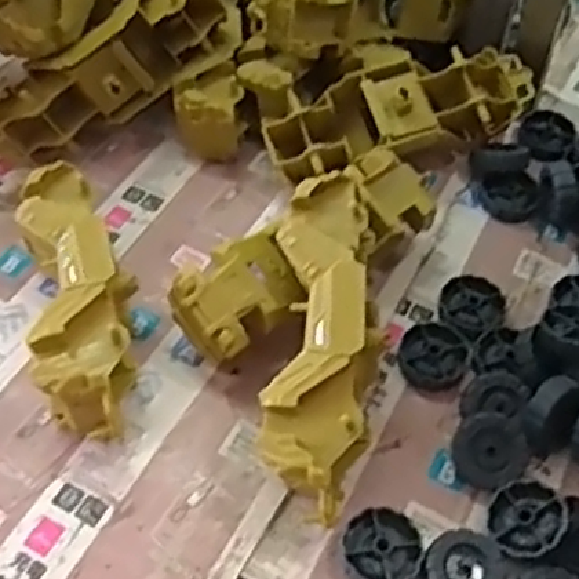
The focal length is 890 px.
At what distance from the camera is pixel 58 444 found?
474mm

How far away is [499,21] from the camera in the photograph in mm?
606

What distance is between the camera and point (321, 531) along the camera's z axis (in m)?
0.45

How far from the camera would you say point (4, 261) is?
1.806 ft

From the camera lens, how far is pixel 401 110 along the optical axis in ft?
1.84

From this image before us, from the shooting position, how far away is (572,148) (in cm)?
59.6

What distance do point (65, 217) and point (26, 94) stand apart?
0.397 feet

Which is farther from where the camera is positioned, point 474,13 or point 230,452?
point 474,13

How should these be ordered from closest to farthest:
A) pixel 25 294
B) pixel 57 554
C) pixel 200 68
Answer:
1. pixel 57 554
2. pixel 25 294
3. pixel 200 68

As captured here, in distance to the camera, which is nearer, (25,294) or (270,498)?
(270,498)

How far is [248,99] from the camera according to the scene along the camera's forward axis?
0.59 meters

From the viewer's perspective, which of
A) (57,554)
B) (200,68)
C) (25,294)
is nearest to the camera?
(57,554)

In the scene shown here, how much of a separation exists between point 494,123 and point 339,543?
28.7 centimetres

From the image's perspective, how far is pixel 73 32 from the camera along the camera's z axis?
56.5 centimetres

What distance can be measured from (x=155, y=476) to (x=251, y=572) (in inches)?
2.79

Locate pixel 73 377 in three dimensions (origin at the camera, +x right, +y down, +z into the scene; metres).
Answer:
(-0.104, 0.042, 0.437)

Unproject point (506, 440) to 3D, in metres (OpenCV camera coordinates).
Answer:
(0.111, 0.077, 0.461)

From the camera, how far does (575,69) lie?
0.67m

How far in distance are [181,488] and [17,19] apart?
29.8cm

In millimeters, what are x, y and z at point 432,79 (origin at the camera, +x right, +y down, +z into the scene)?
(93, -138, 577)

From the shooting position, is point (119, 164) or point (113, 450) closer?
point (113, 450)

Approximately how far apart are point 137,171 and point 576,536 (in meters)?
0.35

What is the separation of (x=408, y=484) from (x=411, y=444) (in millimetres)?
23
